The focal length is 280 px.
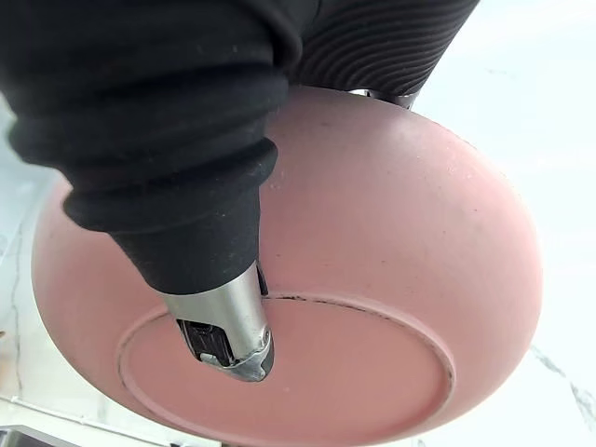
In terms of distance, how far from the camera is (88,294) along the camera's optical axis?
10.1 cm

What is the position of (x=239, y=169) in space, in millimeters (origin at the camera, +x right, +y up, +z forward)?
(-9, 12, 51)

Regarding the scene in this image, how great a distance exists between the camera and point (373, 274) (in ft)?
0.275

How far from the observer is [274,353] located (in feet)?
0.341

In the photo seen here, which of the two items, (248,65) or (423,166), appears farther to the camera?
(423,166)

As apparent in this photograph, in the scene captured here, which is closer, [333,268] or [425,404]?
[333,268]

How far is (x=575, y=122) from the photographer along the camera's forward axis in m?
0.336

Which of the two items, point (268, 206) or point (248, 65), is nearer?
point (248, 65)

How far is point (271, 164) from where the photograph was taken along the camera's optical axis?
0.057 m

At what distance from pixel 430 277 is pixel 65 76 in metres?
0.096

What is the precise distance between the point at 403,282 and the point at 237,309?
0.051 meters

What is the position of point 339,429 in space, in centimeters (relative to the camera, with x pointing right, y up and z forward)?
(2.9, -11.5, 16.6)

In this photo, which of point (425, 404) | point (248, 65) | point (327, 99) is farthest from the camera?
point (425, 404)

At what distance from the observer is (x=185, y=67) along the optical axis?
0.133ft

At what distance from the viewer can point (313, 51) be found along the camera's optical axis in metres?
0.065

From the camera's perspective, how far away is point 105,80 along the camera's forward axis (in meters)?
0.040

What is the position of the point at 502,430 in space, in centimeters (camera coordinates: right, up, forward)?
(21.4, -19.7, 27.8)

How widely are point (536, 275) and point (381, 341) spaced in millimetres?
63

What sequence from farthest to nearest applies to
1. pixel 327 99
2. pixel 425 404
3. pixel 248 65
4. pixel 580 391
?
1. pixel 580 391
2. pixel 425 404
3. pixel 327 99
4. pixel 248 65

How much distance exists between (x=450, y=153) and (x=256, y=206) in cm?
6.1

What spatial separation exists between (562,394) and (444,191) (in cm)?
34.0

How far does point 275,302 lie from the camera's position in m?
0.095

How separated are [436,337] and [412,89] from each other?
8.1cm
